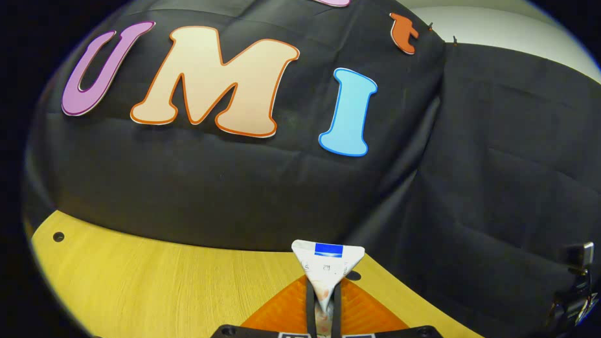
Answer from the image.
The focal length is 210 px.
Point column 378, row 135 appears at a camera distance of 597 mm.
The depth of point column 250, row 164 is 487 mm.
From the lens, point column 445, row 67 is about 669 mm away.
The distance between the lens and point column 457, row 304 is 435 mm.
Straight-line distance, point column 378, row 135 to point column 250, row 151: 380 mm.
